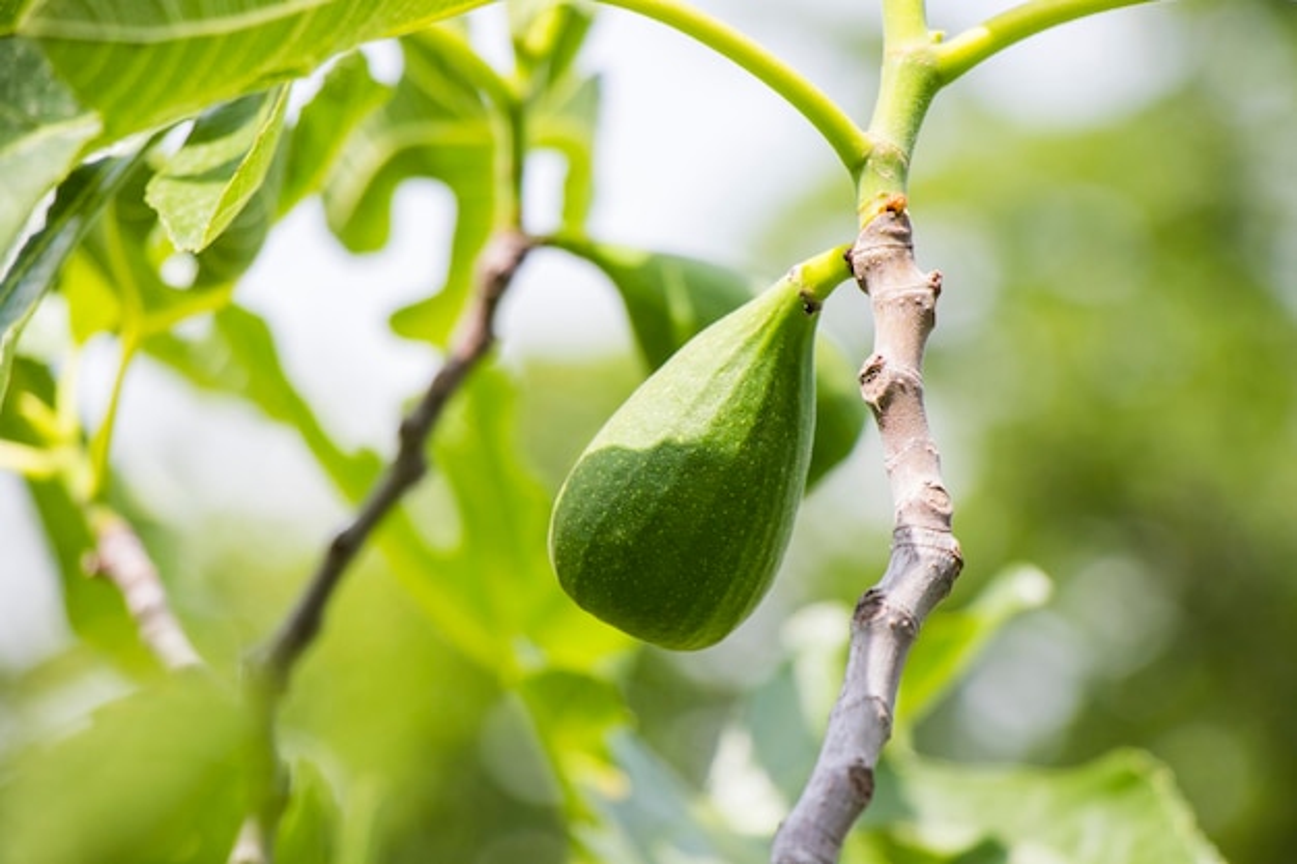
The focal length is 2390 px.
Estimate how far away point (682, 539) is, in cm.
35.1
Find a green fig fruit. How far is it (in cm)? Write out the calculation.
Pixel: (695, 481)
Opposite edges: (616, 626), (798, 286)
Apparent size = √((798 − 616)² + (626 − 286)²) = 386 px
Real size ≈ 5.7 cm
Depth = focal length × real size ÷ apparent size = 2390 × 5.7 ÷ 386 = 35.3 cm
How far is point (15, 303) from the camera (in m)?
0.334
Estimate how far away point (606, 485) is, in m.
0.357
